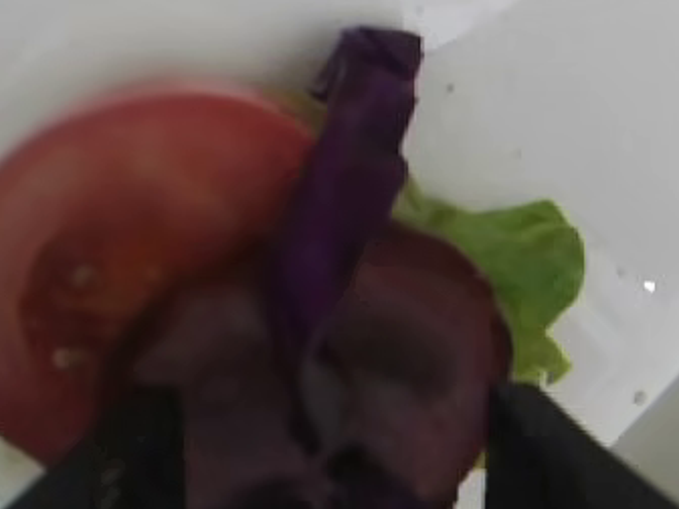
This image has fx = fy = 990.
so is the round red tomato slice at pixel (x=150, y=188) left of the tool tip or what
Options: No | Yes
Yes
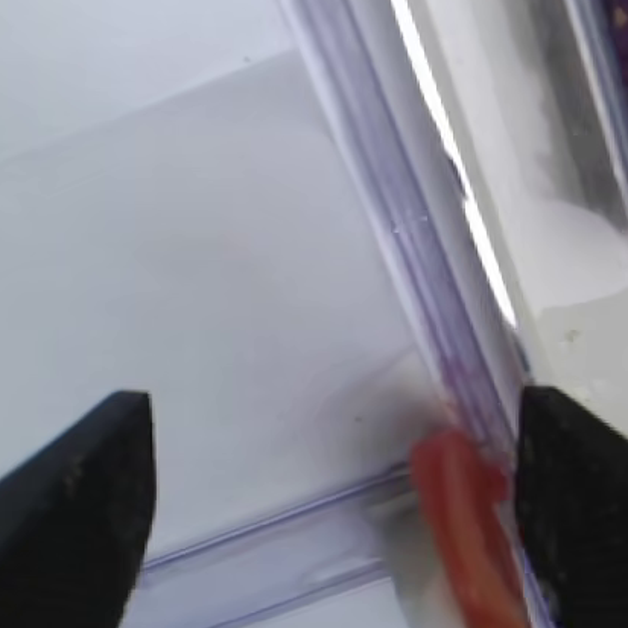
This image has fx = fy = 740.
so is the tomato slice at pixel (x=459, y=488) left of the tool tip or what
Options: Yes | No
No
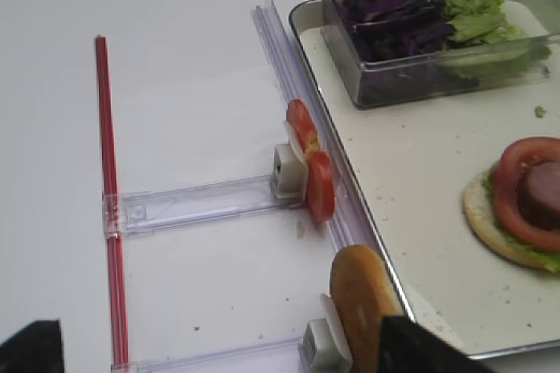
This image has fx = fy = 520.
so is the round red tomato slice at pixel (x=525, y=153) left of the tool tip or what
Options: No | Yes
No
